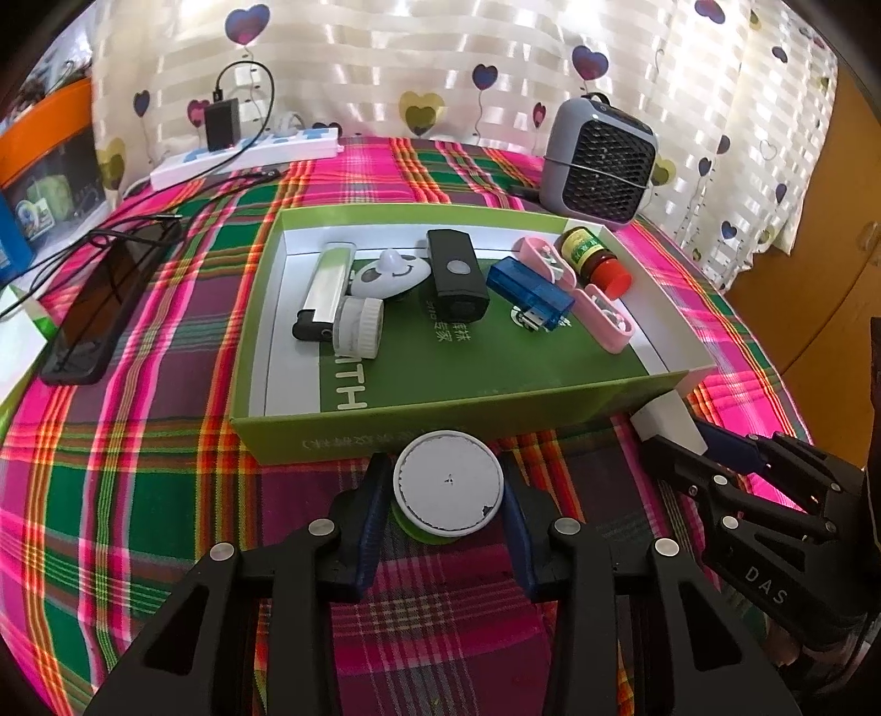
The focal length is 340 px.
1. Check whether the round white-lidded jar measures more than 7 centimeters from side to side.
Nope.
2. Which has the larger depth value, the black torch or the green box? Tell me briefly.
The black torch.
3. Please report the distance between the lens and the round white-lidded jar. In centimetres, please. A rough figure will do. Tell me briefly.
Estimated at 10 centimeters.
